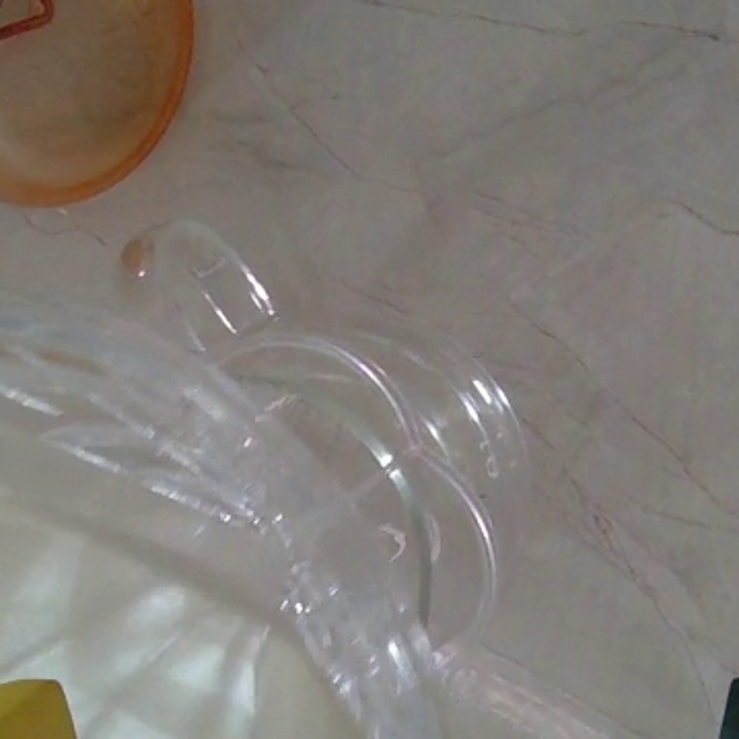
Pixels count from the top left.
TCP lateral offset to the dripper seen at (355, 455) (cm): left 1.2
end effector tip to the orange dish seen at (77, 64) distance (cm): 24.6
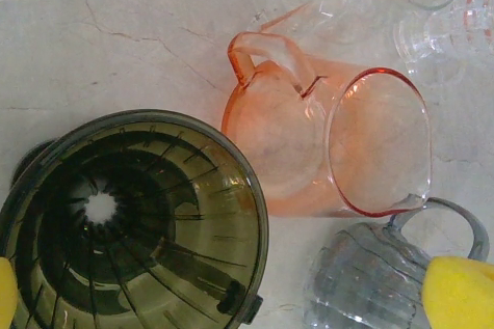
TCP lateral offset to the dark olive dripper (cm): left 4.3
